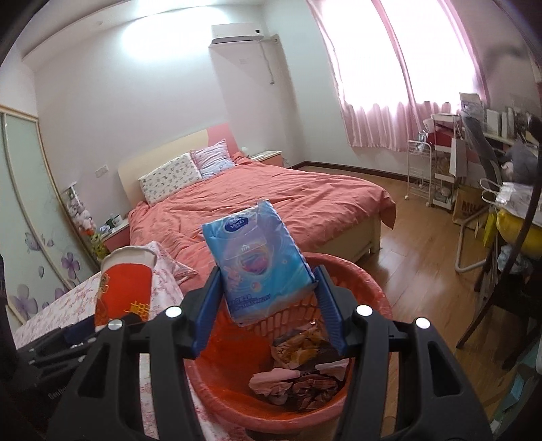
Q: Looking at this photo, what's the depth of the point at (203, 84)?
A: ~2.21 m.
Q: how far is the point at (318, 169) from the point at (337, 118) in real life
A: ~0.87 m.
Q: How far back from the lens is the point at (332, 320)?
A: ~0.08 m.
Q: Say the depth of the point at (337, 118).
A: ~2.43 m.
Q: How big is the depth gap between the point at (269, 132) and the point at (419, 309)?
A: ~2.10 m.
